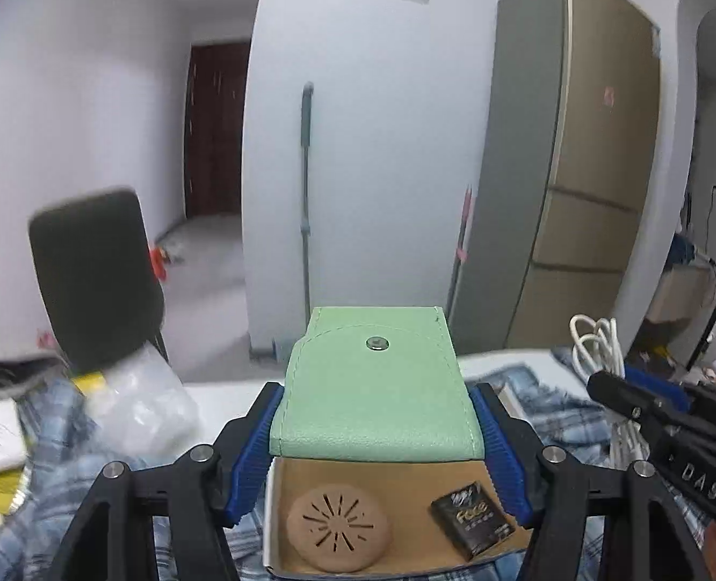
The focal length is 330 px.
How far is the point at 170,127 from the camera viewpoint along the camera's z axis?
9.173ft

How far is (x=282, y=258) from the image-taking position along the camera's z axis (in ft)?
4.322

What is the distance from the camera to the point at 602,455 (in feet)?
0.883

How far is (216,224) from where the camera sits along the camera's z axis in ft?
11.378

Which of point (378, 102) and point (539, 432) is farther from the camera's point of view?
point (378, 102)

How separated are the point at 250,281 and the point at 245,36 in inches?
129.03

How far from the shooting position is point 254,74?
97.7 centimetres

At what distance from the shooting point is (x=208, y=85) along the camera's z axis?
116.25 inches

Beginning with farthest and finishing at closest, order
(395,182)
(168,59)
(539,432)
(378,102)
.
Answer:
(168,59) > (395,182) > (378,102) > (539,432)

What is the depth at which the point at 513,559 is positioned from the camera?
0.169 m

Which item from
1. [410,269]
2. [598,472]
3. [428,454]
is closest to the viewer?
[598,472]

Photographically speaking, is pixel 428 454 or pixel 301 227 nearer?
pixel 428 454

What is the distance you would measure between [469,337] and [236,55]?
12.233 ft

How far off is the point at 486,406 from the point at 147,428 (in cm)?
28.9

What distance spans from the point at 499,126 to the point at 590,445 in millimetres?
1168

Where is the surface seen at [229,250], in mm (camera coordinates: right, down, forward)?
(-1160, -361, 2798)

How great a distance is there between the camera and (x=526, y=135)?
35.87 inches

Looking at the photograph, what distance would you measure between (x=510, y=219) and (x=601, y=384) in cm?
104.9

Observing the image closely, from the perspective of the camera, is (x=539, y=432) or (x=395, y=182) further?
(x=395, y=182)

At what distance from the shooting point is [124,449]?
0.667ft

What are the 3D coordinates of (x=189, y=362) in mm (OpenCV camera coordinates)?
(-846, 353, 1473)

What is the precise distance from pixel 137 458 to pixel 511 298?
1132mm

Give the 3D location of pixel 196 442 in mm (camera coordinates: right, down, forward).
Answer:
(-166, 152, 281)
